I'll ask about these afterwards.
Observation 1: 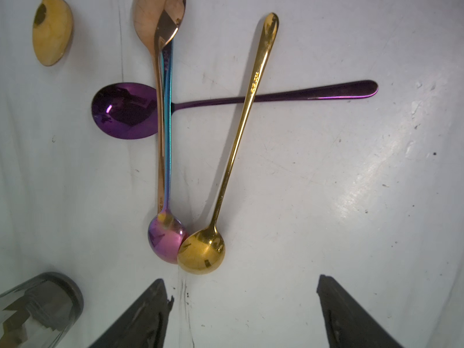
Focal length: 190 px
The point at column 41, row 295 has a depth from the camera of 170 mm.
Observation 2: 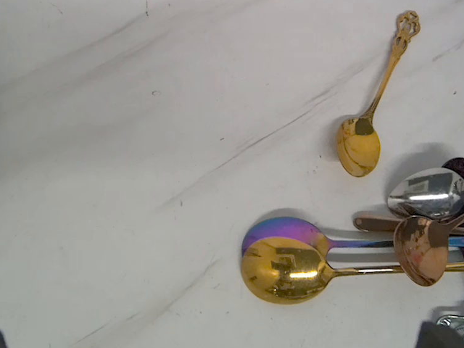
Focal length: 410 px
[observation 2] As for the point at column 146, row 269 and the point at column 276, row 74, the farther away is the point at column 276, row 74.
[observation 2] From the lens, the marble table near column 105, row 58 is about 290 mm away.
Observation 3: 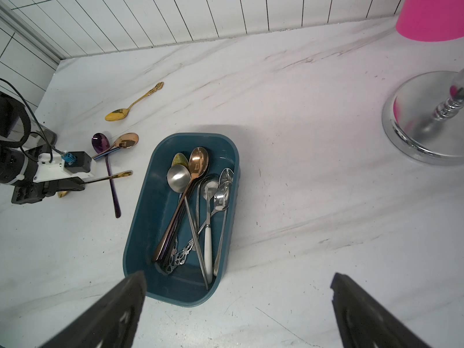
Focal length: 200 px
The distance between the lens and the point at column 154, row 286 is 302 mm.
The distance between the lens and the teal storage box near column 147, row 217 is 347 mm.
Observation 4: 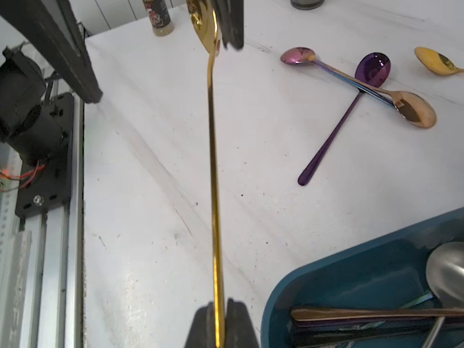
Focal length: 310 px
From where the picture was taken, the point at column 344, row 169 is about 361 mm away.
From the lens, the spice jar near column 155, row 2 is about 500 mm away.
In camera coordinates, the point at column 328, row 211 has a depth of 341 mm.
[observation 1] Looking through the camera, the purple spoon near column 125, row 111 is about 146 mm away.
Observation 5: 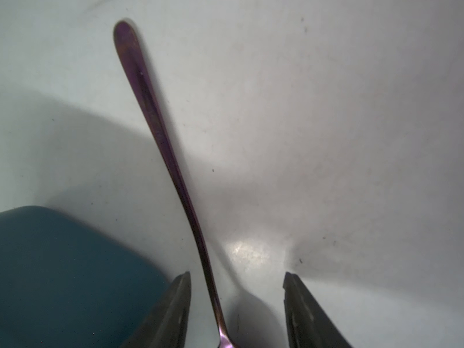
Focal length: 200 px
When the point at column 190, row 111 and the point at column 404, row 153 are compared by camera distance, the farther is the point at column 190, row 111.
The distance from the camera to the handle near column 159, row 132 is 100 mm.
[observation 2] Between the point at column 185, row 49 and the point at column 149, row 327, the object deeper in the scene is the point at column 185, row 49.
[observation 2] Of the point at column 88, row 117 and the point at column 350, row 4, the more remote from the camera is the point at column 350, row 4.
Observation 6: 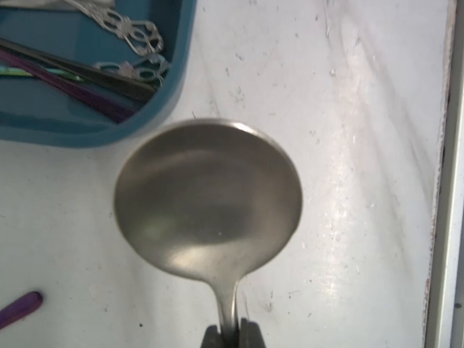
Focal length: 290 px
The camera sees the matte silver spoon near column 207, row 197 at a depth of 98 mm.
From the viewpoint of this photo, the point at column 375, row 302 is 200 mm away.
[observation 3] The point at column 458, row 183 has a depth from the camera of 273 mm.
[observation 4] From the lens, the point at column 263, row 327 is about 235 mm away.
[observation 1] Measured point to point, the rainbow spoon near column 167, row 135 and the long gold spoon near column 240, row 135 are 56 mm apart.
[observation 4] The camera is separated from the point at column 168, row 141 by 424 mm.
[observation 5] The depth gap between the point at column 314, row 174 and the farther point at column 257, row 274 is 22 mm.
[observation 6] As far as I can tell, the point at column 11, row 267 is 182 mm from the camera.
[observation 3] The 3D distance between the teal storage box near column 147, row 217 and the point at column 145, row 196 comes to 35 mm.
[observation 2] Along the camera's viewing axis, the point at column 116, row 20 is 298 mm out.
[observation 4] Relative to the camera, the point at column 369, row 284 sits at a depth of 296 mm.
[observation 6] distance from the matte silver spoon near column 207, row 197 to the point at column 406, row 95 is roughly 170 mm
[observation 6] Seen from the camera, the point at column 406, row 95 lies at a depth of 198 mm.
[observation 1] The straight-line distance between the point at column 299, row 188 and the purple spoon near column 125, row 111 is 144 mm.
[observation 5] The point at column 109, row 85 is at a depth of 103 mm.
